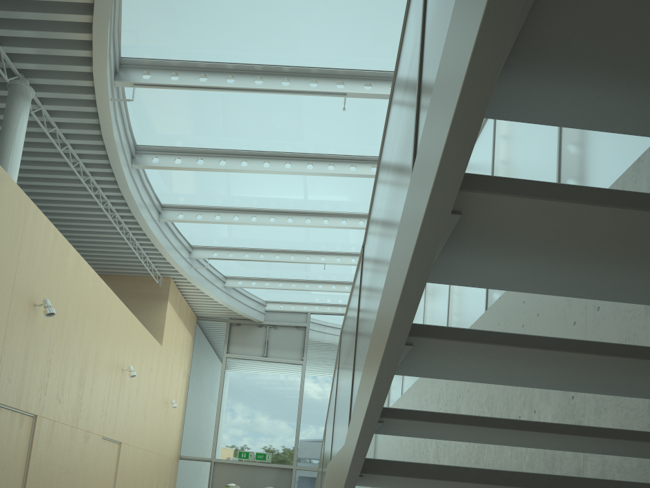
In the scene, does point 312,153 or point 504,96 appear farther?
point 312,153

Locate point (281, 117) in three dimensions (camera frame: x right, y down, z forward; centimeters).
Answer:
(-53, -149, 796)

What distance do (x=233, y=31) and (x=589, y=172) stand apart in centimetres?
394

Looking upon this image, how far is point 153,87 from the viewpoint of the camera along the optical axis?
712 cm

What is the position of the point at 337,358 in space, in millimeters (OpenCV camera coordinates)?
(96, 898, 4684)

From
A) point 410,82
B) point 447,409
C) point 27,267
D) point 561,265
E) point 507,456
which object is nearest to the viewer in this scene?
point 561,265

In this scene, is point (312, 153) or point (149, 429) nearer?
point (312, 153)

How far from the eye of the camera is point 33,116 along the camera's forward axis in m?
6.82

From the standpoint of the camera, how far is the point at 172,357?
12.3m

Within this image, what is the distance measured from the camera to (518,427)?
6.46 ft

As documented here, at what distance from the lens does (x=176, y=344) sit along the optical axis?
12.7 metres

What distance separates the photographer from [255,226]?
35.7 feet

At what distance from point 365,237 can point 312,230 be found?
26.4ft

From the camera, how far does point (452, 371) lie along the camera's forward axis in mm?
1901

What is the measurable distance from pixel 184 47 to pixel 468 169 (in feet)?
12.0

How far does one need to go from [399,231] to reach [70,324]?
657cm

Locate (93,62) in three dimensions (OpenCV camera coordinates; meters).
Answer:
(-2.19, -1.64, 6.27)

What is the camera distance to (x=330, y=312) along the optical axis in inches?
590

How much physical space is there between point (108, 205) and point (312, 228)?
11.5 ft

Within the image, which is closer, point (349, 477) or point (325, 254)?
point (349, 477)

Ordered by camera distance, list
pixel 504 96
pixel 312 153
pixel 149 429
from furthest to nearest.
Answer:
pixel 149 429, pixel 312 153, pixel 504 96

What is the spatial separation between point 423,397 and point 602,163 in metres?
5.29

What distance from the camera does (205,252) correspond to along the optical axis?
38.8 feet
